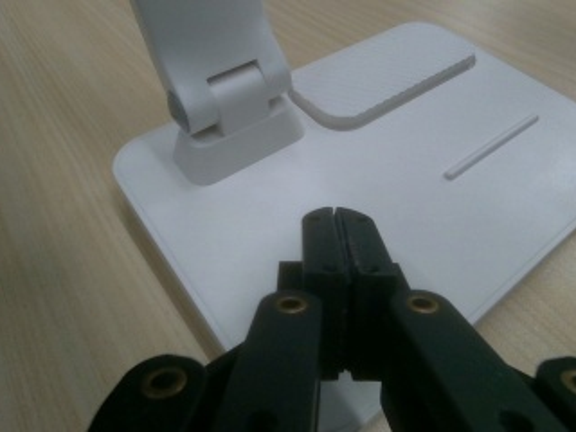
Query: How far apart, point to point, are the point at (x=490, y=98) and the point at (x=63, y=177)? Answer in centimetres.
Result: About 17.9cm
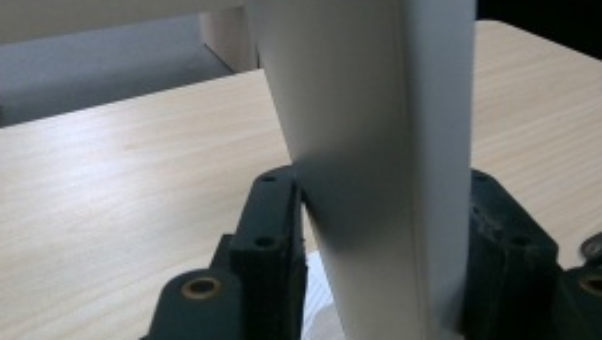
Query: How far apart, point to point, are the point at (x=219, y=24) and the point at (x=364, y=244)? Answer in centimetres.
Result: About 207.8cm
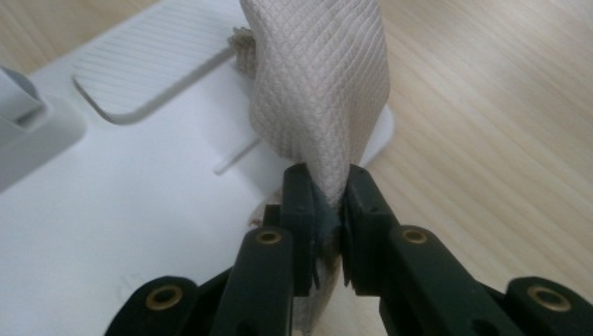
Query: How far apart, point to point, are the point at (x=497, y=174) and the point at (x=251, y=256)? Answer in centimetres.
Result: About 14.1cm
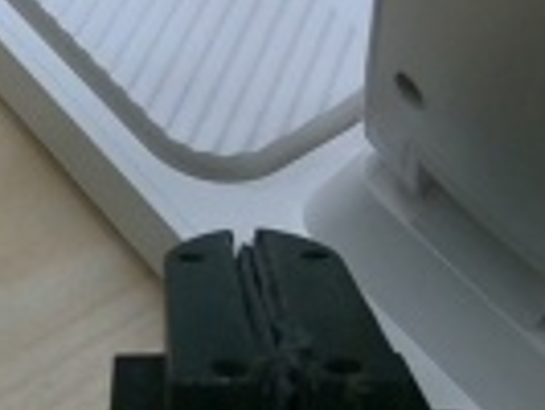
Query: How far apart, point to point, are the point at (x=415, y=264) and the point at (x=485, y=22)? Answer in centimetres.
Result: About 3.4cm
